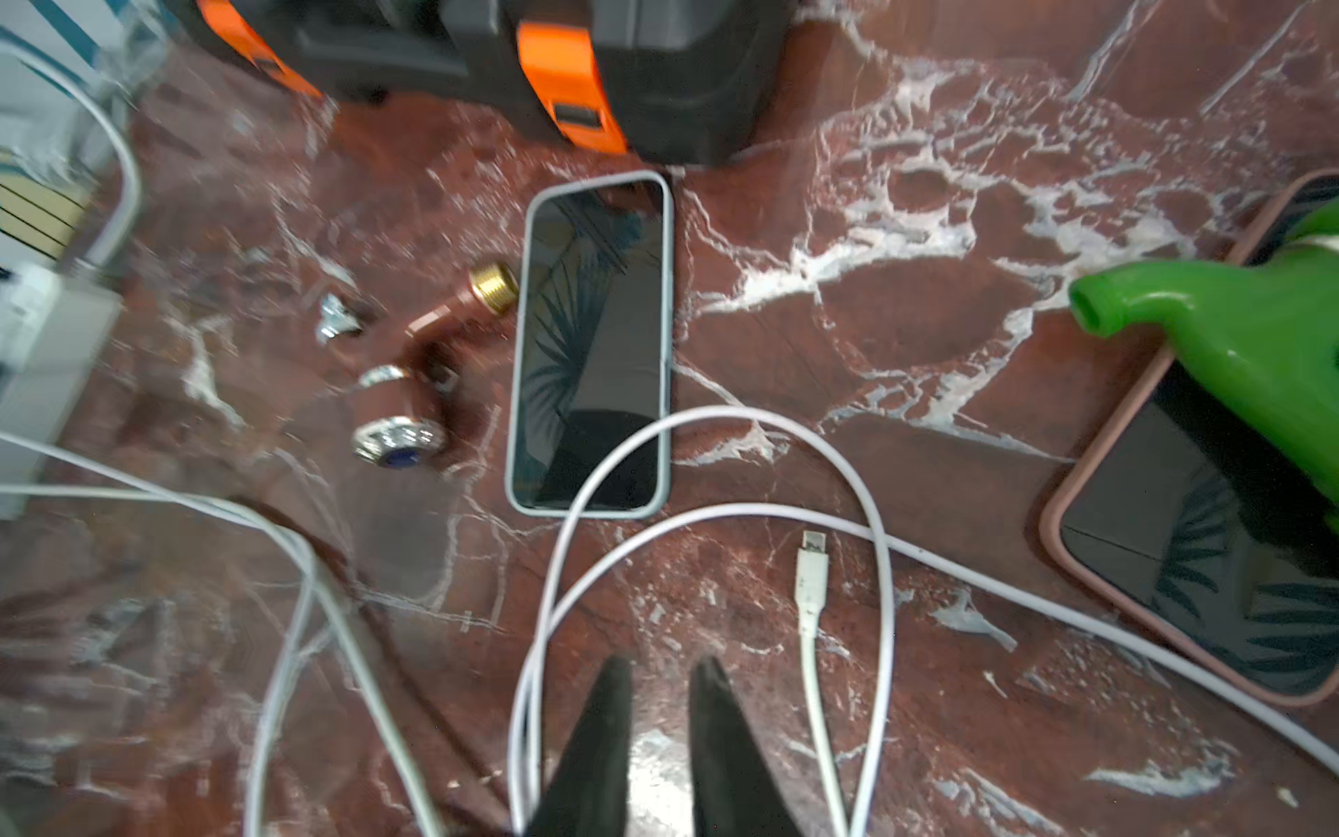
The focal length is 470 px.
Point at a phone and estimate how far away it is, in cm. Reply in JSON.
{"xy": [597, 271], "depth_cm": 22.3}
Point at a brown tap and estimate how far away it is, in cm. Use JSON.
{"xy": [397, 405], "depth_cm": 20.8}
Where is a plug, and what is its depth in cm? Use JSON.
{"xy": [811, 562], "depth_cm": 17.5}
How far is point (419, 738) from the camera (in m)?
0.21
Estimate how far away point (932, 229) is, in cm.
19.5
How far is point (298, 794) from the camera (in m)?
0.22
